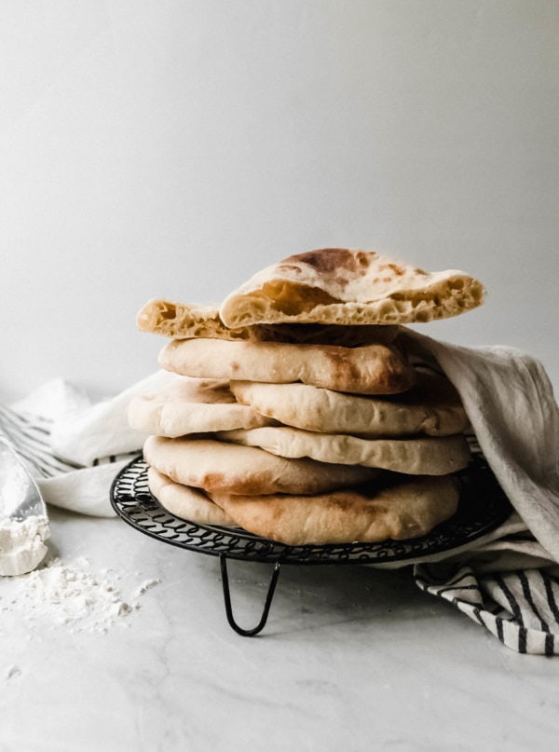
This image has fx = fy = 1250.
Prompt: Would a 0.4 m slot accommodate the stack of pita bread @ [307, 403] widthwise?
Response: Yes

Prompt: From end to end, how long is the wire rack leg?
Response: ~0.054 m

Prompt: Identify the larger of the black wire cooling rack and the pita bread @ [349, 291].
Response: The black wire cooling rack

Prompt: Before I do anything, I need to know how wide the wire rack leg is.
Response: ~0.030 m

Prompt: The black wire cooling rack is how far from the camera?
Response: ~0.774 m

